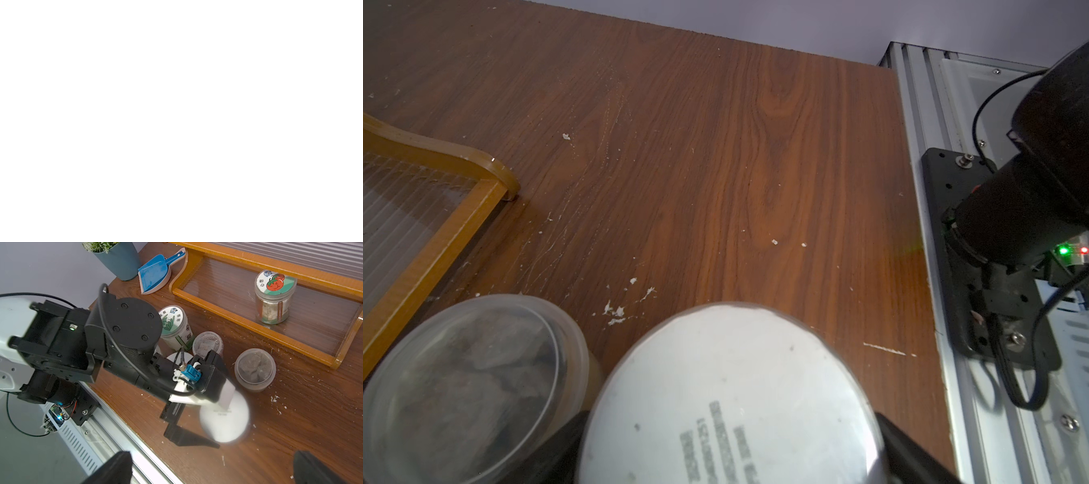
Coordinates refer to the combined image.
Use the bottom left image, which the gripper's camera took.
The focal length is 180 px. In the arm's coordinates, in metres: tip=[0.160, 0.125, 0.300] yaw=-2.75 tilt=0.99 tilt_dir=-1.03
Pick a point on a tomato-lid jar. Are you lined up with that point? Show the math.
Tomato-lid jar: pixel (274, 299)
Going straight down, the gripper lands at: (234, 463)
Gap right in the image ≈ 0.110 m
Gap up in the image ≈ 0.276 m
Image right, in the arm's axes = (cos(yaw), sin(yaw)) = (cos(-2.75), sin(-2.75)) = (-0.924, -0.382)
Image up, in the arm's axes = (-sin(yaw), cos(yaw)) = (0.382, -0.924)
Move = gap right × image right + gap up × image up = 0.110 × (-0.924, -0.382) + 0.276 × (0.382, -0.924) = (0.004, -0.297) m
Goal = tip + move = (0.160, 0.125) + (0.004, -0.297) = (0.164, -0.172) m
Length of the move = √(0.004² + (-0.297)²) = 0.297 m
Lined up (within 0.02 m)? 0.297 ≥ 0.02, so no
